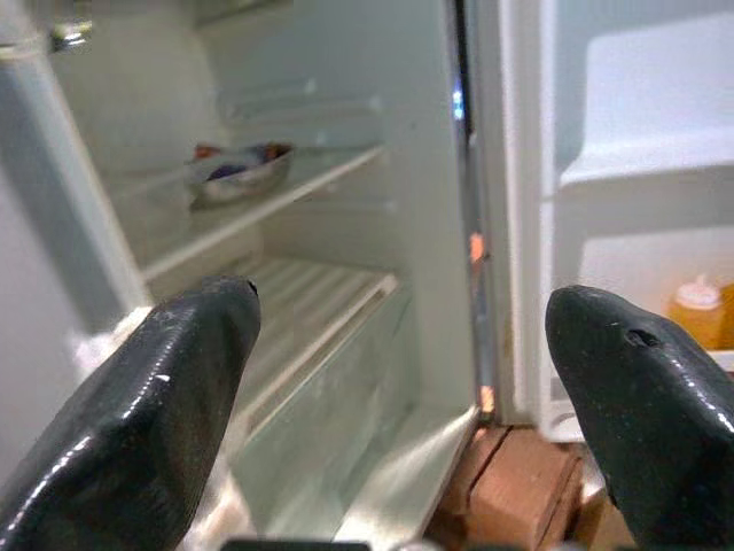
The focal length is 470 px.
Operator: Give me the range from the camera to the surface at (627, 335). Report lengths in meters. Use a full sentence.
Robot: From the viewpoint of this photo, the surface at (627, 335) is 0.073 meters away.
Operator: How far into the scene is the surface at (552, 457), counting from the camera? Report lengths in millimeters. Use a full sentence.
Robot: The distance between the lens and the surface at (552, 457) is 660 millimeters.
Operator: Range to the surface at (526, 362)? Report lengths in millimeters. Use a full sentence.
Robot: The surface at (526, 362) sits 567 millimeters from the camera.
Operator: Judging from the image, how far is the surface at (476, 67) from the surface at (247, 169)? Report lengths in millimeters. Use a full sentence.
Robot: The estimated distance from the surface at (247, 169) to the surface at (476, 67) is 255 millimeters.
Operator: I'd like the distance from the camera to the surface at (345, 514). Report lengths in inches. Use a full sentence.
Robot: The surface at (345, 514) lies at roughly 22.5 inches from the camera.
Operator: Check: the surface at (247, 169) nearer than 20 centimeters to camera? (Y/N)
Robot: N.
